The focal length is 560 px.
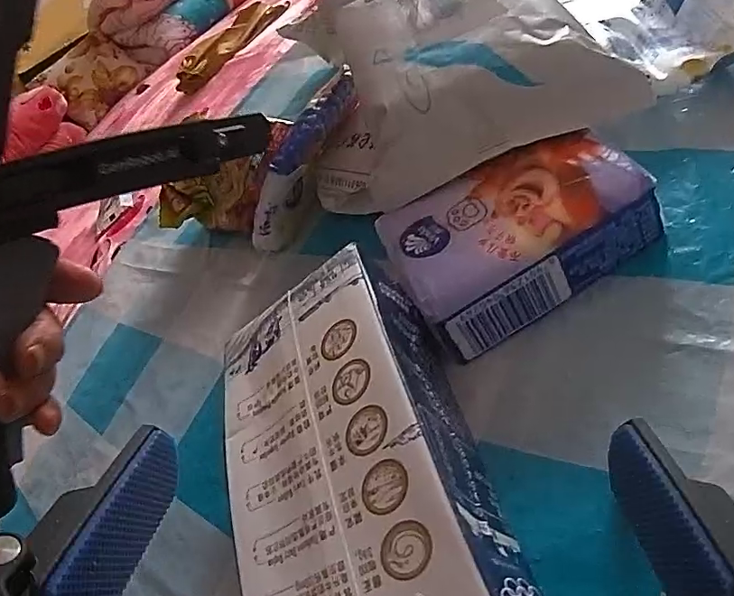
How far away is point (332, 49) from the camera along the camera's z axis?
353mm

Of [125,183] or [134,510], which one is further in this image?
[125,183]

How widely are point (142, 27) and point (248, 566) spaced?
224.3 cm

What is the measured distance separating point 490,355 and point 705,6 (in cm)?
15.4

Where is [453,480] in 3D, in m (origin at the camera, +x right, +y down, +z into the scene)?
(0.017, 0.036, 0.105)

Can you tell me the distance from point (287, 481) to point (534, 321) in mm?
80

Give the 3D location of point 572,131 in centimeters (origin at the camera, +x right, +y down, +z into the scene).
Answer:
(6.2, -5.0, 15.5)

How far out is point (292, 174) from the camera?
208 millimetres

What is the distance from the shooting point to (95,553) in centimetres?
8.1

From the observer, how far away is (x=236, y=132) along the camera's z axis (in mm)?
216

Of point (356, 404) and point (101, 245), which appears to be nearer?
point (356, 404)

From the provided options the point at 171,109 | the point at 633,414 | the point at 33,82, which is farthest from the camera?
the point at 33,82

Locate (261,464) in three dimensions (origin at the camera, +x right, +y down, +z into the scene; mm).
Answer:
(-26, 41, 130)

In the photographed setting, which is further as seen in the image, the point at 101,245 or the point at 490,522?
the point at 101,245

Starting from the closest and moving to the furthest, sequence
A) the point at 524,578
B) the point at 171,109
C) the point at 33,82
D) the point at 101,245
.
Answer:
the point at 524,578 < the point at 101,245 < the point at 171,109 < the point at 33,82

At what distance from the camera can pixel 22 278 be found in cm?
16.0

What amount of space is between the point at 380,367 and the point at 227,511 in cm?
8.5

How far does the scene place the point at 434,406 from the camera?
0.126 meters

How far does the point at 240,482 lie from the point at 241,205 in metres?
0.160

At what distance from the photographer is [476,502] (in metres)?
0.107

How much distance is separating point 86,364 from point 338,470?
22.6cm

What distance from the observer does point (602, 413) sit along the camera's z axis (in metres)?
0.125

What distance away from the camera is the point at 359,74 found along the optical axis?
194 mm
